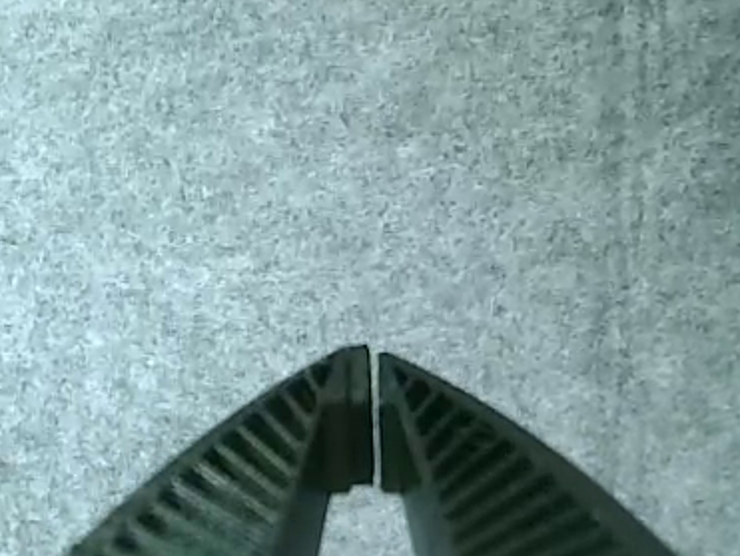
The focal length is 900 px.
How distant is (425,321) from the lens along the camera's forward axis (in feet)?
0.873

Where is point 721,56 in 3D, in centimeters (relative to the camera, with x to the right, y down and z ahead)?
(9.1, -5.7, 22.5)

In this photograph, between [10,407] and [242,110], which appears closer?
[242,110]

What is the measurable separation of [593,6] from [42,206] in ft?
0.664

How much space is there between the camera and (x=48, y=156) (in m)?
0.323

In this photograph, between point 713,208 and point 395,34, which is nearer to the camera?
point 713,208

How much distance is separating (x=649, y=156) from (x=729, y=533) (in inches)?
3.90

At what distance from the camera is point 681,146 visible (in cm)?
23.1

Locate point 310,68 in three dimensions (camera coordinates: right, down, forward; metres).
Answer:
(-0.019, -0.065, 0.276)

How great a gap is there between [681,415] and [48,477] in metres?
0.220

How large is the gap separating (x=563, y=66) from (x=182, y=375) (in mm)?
159

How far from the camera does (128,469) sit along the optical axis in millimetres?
317

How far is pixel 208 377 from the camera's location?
0.300 m

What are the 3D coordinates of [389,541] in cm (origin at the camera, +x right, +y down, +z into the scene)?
(0.6, 7.9, 27.7)

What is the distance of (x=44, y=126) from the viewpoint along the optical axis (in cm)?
32.3

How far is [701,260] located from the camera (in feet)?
0.759

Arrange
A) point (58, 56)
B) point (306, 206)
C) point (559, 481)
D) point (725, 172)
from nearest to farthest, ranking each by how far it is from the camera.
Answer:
1. point (559, 481)
2. point (725, 172)
3. point (306, 206)
4. point (58, 56)

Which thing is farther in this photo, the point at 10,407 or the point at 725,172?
the point at 10,407

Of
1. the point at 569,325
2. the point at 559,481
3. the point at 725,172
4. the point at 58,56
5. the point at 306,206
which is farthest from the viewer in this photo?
the point at 58,56

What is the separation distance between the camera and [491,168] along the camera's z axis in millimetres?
254

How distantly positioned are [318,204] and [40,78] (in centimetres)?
11.9

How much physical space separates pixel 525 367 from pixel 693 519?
0.058 metres

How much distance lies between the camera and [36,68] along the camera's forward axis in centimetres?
32.3
